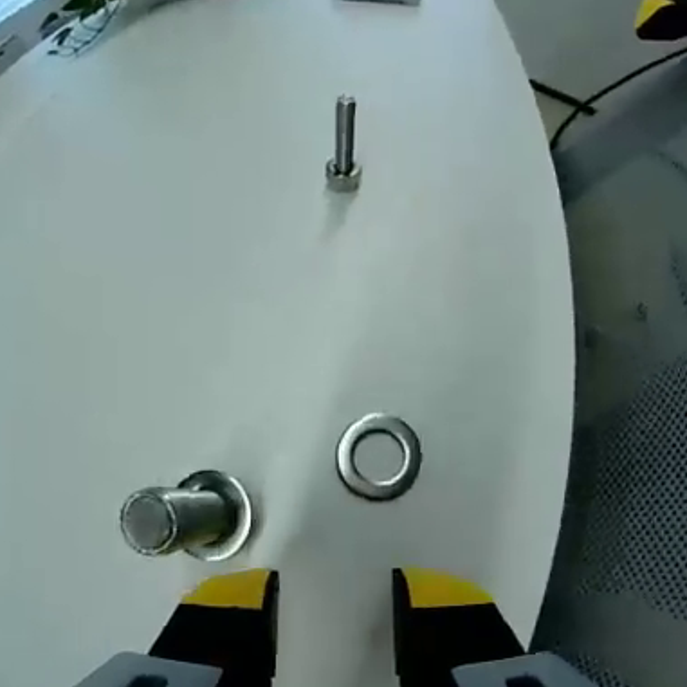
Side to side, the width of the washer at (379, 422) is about 3.6 centimetres.
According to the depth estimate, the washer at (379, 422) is 16.9 centimetres from the camera.
